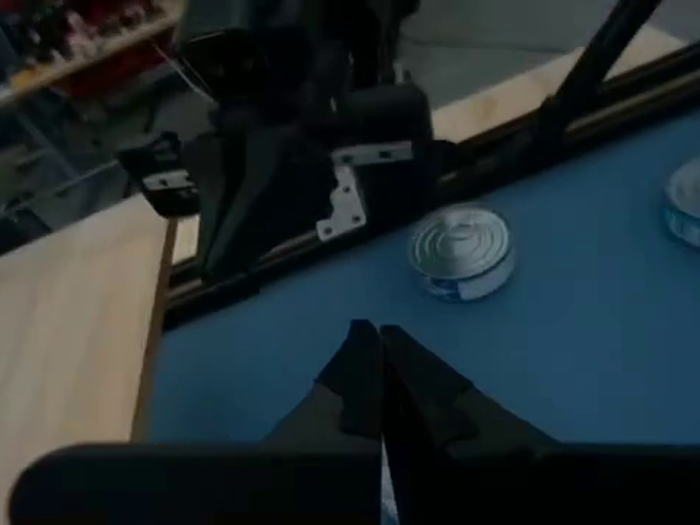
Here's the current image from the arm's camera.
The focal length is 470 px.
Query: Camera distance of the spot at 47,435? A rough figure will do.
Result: I'd estimate 22 centimeters.
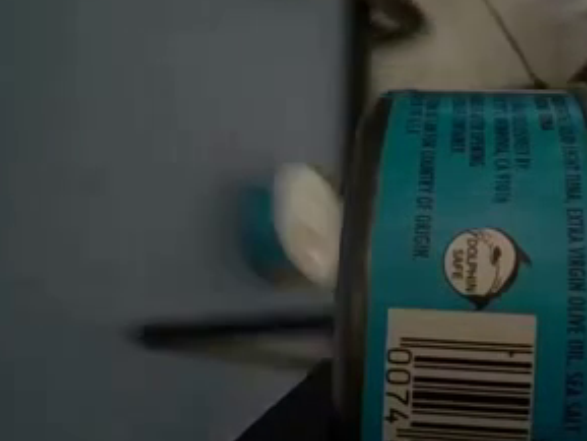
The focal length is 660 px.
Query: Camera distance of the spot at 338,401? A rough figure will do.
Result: I'd estimate 8 centimeters.
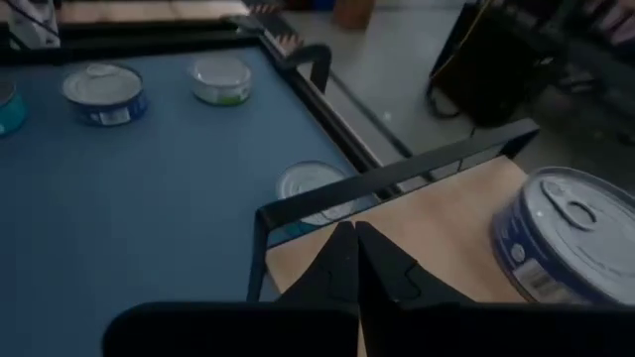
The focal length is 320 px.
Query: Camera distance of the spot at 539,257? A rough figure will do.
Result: I'd estimate 15 centimeters.
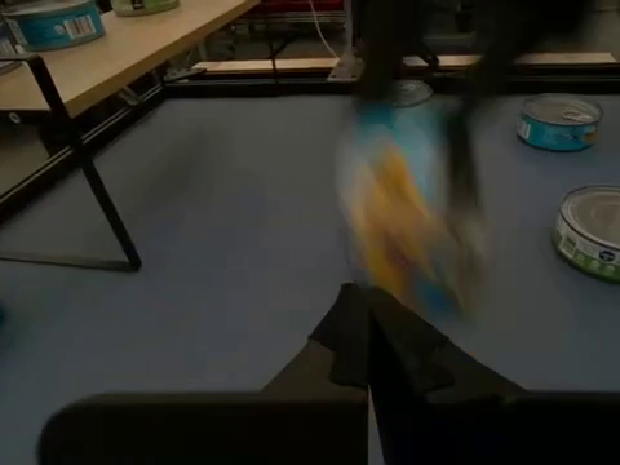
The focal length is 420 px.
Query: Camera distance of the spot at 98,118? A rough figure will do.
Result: I'd estimate 62 centimeters.
